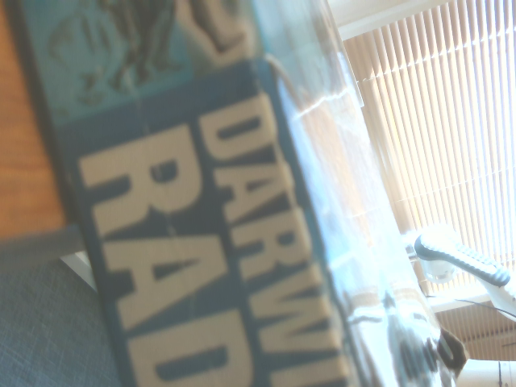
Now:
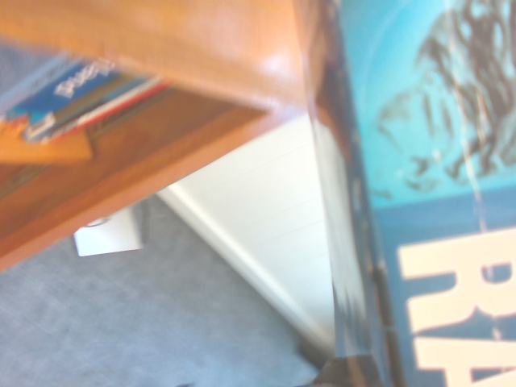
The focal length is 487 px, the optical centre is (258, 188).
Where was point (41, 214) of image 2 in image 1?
out of view
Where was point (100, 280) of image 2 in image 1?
out of view
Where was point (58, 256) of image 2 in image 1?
out of view
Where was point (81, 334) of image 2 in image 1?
out of view
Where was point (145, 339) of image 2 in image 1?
out of view
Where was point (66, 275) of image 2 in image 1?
out of view
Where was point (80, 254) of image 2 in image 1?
out of view
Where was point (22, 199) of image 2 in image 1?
out of view
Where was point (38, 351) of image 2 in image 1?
out of view
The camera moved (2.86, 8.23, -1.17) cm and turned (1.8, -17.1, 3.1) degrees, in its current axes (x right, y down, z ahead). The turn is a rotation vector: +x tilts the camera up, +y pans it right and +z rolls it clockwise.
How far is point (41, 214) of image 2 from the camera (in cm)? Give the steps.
Match in image 1: out of view, so can't triangulate
Estimated depth ≈ 51.4 cm
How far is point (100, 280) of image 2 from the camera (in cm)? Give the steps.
Match in image 1: out of view, so can't triangulate
Estimated depth ≈ 150.7 cm
